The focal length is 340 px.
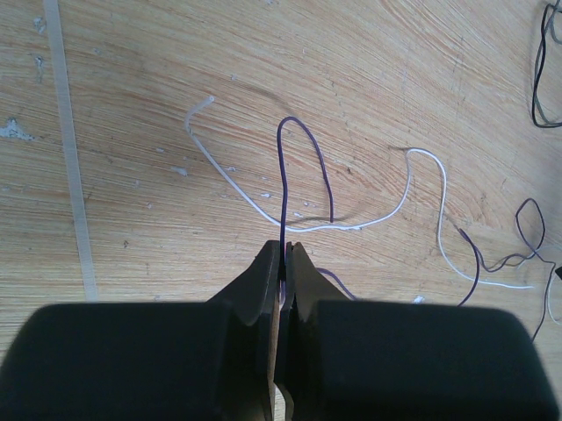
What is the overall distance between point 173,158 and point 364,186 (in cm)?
13.6

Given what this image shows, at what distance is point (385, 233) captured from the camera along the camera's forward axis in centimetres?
26.3

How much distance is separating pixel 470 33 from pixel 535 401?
347mm

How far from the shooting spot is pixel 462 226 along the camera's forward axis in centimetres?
32.4

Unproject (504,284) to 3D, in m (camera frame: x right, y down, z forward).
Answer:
(0.256, 0.084, 0.391)

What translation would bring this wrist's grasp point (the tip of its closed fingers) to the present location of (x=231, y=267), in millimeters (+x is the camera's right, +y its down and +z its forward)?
(-22, 13, 42)

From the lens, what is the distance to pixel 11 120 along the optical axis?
13.2 centimetres

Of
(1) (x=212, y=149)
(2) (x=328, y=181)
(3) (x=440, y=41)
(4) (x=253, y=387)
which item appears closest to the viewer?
(4) (x=253, y=387)

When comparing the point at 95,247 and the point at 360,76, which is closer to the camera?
the point at 95,247

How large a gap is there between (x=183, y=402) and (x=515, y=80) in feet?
1.416

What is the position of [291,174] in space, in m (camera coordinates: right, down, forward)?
(0.006, -0.022, 0.208)

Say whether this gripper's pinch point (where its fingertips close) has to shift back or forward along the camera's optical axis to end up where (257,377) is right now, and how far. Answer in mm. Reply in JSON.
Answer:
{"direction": "back", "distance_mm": 89}

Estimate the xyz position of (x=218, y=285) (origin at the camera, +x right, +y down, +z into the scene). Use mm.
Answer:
(-35, 41, 189)

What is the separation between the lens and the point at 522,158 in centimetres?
37.8

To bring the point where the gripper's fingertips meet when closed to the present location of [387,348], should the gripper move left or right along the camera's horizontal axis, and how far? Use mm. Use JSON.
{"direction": "right", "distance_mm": 16}

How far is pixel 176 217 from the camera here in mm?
172

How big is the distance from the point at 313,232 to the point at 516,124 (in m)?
0.288

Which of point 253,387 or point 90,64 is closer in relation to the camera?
point 253,387

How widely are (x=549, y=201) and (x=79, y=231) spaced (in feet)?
1.686

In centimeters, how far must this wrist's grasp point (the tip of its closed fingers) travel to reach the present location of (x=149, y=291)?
6.5

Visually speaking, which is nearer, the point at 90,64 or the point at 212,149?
the point at 90,64

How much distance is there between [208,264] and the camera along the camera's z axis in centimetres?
18.4

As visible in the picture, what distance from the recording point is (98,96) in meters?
0.147

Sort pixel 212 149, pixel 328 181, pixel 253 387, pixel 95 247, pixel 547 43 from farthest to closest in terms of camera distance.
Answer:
pixel 547 43
pixel 328 181
pixel 212 149
pixel 95 247
pixel 253 387

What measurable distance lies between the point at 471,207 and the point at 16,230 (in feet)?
1.141

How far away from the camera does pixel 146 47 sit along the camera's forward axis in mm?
155

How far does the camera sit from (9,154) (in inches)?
5.21
